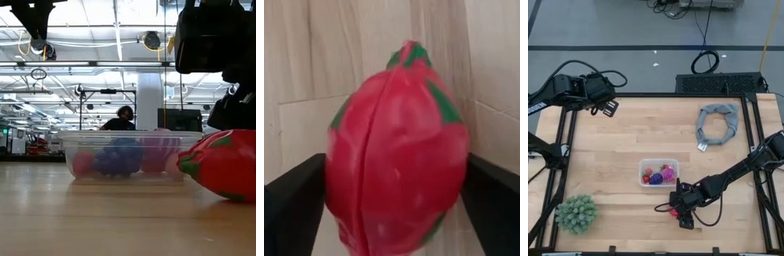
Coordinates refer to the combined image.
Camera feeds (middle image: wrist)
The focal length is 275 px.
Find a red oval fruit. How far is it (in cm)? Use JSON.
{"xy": [397, 154], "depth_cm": 8.0}
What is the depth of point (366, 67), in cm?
12.6
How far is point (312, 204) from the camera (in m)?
0.085
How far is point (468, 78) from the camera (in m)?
0.112
